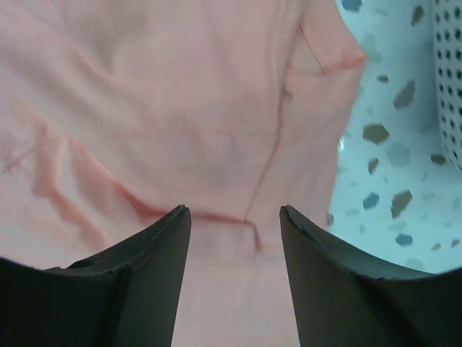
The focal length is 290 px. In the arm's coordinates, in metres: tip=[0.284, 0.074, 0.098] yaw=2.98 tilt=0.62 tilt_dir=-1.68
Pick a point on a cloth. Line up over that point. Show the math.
Cloth: at (143, 108)
Spot straight below the gripper: (239, 172)
Error right in the picture ≈ -0.074 m
Error up in the picture ≈ 0.053 m
Picture right, in the arm's axes = (cos(yaw), sin(yaw)) = (cos(2.98), sin(2.98)) = (-0.987, 0.161)
Picture up, in the arm's axes = (-sin(yaw), cos(yaw)) = (-0.161, -0.987)
Move = error right · picture right + error up · picture up = -0.074 · (-0.987, 0.161) + 0.053 · (-0.161, -0.987) = (0.065, -0.064) m
Goal = tip + move = (0.284, 0.074) + (0.065, -0.064) = (0.349, 0.010) m
Distance to move = √(0.065² + (-0.064)²) = 0.091 m
Lined up before the move (within 0.02 m)? 0.091 ≥ 0.02, so no
